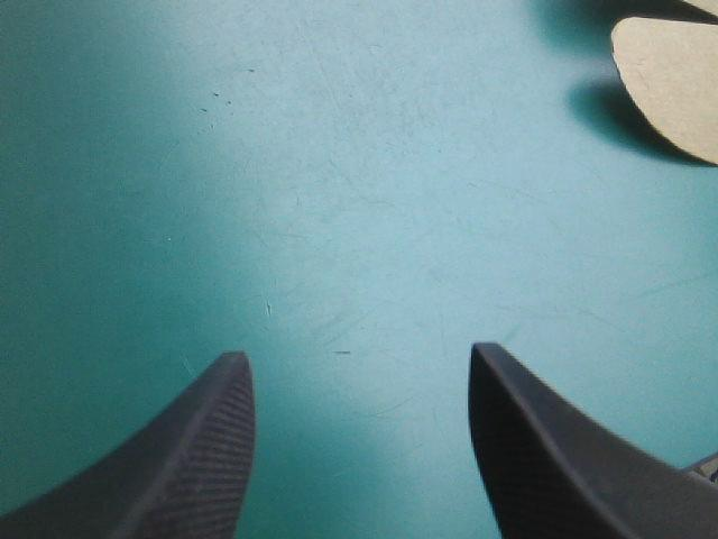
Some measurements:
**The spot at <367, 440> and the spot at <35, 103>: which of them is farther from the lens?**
the spot at <35, 103>

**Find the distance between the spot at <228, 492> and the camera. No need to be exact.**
~4 in

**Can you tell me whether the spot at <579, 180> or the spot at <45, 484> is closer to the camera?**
the spot at <45, 484>

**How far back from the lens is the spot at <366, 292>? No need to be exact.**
~13 in

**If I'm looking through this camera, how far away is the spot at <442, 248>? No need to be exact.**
~14 in

